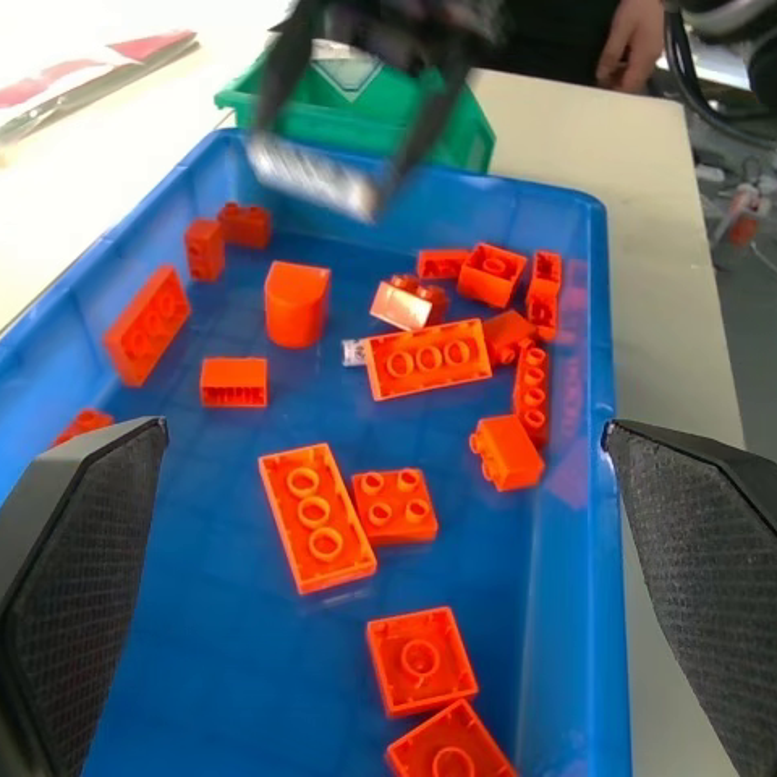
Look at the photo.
(1) Would the orange brick near (326,546) be narrow enough to fit between fingers spread 60 mm apart?
Solution: yes
(2) Which way in the image, up or down, should the robot move the orange brick near (326,546) to put it at the blue bin near (243,679)?
Solution: down
(3) Centring the blue bin near (243,679) horizontally in the frame: does it need to travel right or left?
Solution: right
